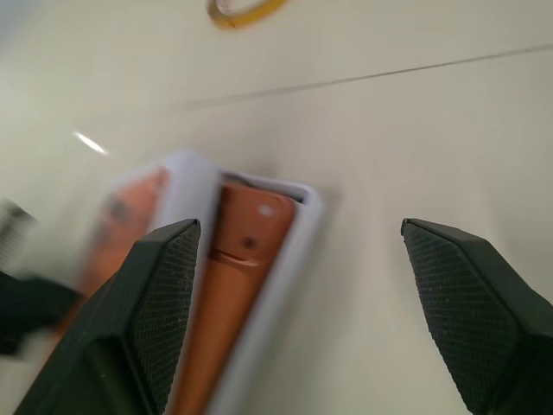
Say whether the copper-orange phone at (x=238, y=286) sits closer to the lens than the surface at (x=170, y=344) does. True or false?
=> False.
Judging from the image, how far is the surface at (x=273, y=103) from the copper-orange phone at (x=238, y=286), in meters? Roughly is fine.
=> Around 0.16 m.
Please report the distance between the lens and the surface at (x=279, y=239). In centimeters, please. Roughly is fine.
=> Around 18 cm.
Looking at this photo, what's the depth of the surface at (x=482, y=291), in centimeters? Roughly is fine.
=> Around 7 cm.
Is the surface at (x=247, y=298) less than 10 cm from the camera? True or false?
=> False.
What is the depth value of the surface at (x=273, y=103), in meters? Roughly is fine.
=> Around 0.27 m.
